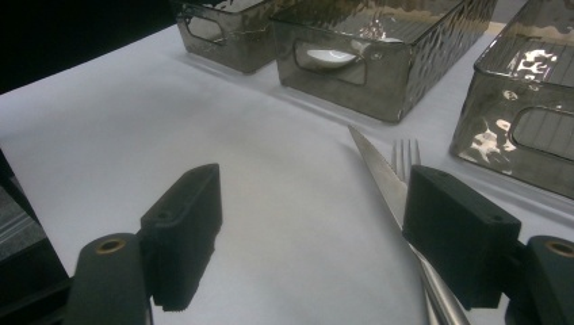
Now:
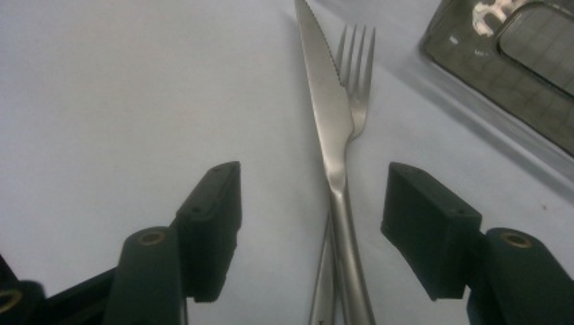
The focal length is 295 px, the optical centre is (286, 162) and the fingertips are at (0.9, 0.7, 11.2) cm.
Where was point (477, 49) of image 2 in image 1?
[497, 147]
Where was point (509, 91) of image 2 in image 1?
[537, 172]
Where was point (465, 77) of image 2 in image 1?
[495, 168]
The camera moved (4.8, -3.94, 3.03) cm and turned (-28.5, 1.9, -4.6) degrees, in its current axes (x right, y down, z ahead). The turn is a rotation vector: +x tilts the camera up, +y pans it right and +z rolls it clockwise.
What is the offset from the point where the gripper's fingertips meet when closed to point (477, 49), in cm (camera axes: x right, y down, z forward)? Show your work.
Same point in image 1: (497, 147)
Lens distortion: small
Corrected for the turn = (497, 147) rotated by (28.5, -1.9, 4.6) degrees = (519, 5)
Disparity in y = 5 - 49 = -44 px
Pixels from centre = 5 - 162 = -157 px
Depth = (focal length * move down - pixels from centre * move ahead) / disparity = (295 * (-3.94) - (-157) * 3.03) / (-44) = (-1162.3 - (-475.71)) / (-44) = -686.59 / (-44) = 15.6 cm
Right of the camera = (x - centre x) * depth / focal length = (477 - 286) * 15.6 / 295 = 10.1 cm
Down from the camera = (y - centre y) * depth / focal length = (49 - 162) * 15.6 / 295 = -6.0 cm
From the fingertips = (right, down, depth) - fingertips = (10.1, -6.0, 15.6) - (0.9, 0.7, 11.2) = (9.2, -6.7, 4.4) cm
If I closed now, would that point be between the fingertips? no
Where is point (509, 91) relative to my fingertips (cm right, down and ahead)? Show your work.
Same point in image 1: (537, 172)
Lens distortion: small
Corrected for the turn = (537, 172) rotated by (28.5, -1.9, 4.6) degrees = (548, 39)
Disparity in y = 39 - 91 = -52 px
Pixels from centre = 39 - 162 = -123 px
Depth = (focal length * move down - pixels from centre * move ahead) / disparity = (295 * (-3.94) - (-123) * 3.03) / (-52) = (-1162.3 - (-372.69)) / (-52) = -789.61 / (-52) = 15.2 cm
Right of the camera = (x - centre x) * depth / focal length = (509 - 286) * 15.2 / 295 = 11.5 cm
Down from the camera = (y - centre y) * depth / focal length = (91 - 162) * 15.2 / 295 = -3.7 cm
From the fingertips = (right, down, depth) - fingertips = (11.5, -3.7, 15.2) - (0.9, 0.7, 11.2) = (10.6, -4.4, 4.0) cm
If I closed now, would that point be between the fingertips? no
